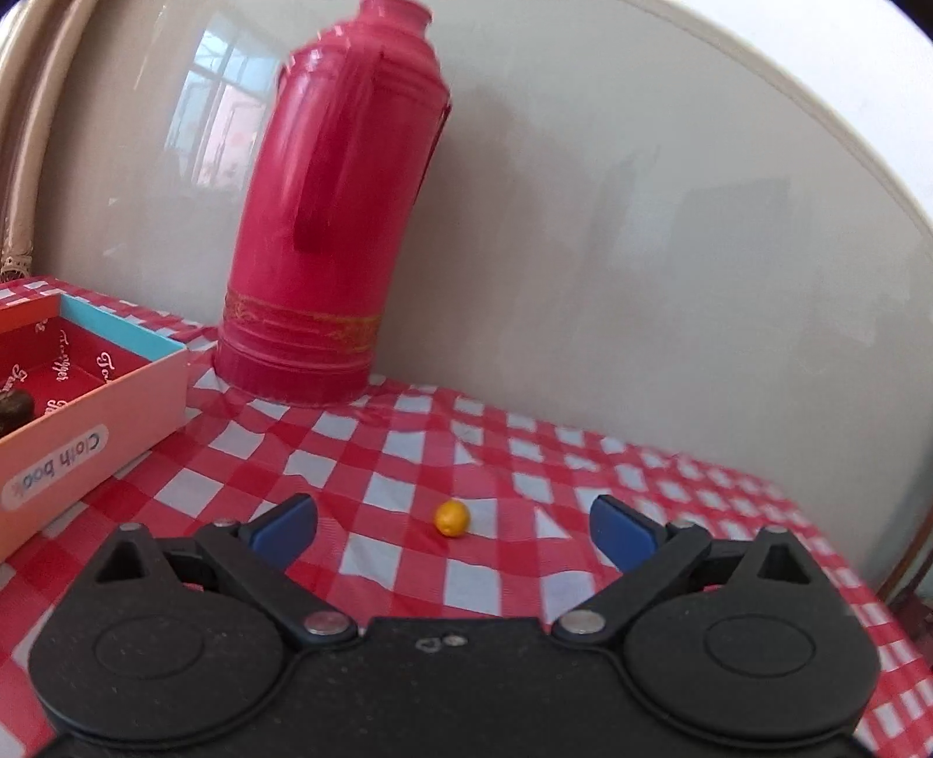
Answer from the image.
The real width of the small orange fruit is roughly 0.9 in.
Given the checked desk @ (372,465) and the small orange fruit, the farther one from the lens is the checked desk.
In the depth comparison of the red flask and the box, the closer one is the box.
